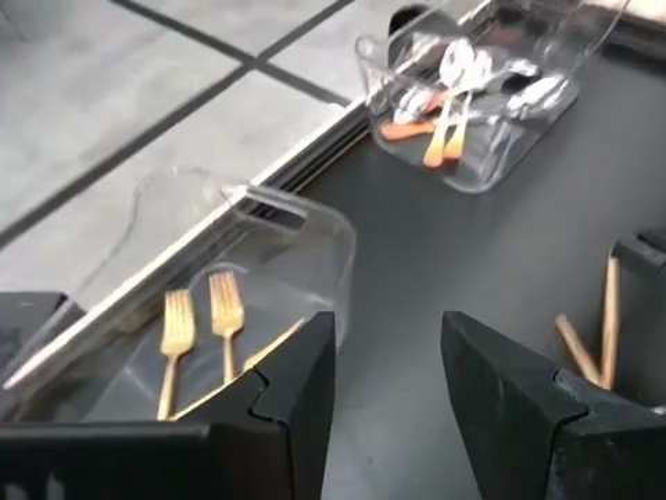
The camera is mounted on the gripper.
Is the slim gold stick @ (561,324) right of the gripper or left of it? Right
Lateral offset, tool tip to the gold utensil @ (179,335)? Left: 147 mm
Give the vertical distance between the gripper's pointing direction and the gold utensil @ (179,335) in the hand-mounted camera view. Down: 129 mm
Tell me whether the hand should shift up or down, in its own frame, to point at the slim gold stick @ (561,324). Down
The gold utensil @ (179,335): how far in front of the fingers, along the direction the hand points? 220 mm
